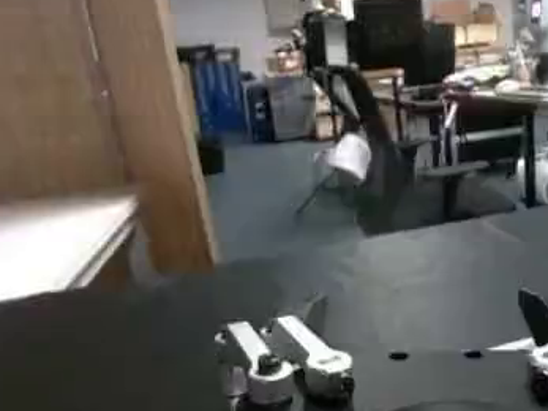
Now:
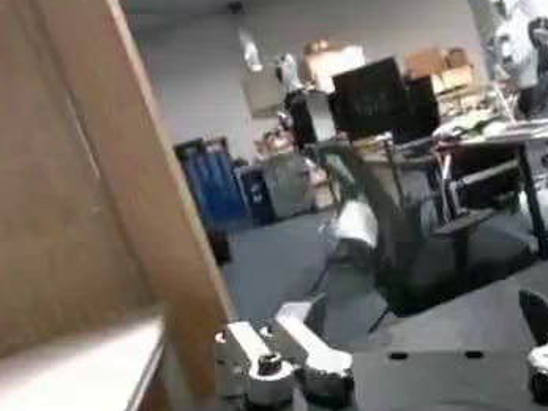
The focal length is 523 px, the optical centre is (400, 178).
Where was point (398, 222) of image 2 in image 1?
[392, 159]
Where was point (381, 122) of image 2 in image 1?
[394, 59]
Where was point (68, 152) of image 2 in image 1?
[68, 16]
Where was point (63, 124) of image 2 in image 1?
out of view
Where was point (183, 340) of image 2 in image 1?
[155, 227]
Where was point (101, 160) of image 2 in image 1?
[101, 30]
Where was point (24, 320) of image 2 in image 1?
[0, 176]
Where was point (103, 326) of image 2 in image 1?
[77, 196]
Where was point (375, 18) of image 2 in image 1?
out of view
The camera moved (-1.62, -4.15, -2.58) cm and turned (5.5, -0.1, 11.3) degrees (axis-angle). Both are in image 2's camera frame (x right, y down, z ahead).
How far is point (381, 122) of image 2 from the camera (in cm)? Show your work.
In image 1: (394, 59)
Lens distortion: small
Without the rotation = (394, 59) rotated by (-5.5, 0.1, -11.3) degrees = (377, 114)
Disparity in y = 114 - 122 = -8 px, too small to triangulate
Depth ≈ 258.1 cm
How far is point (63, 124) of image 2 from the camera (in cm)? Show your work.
In image 1: out of view, so can't triangulate
Depth ≈ 127.0 cm
